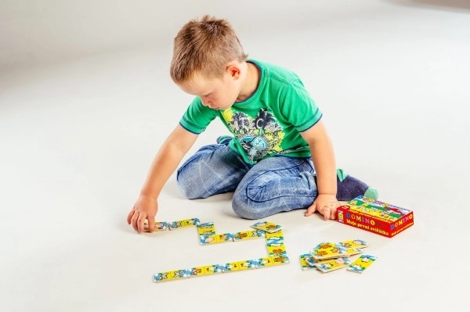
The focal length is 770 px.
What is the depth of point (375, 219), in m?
2.344
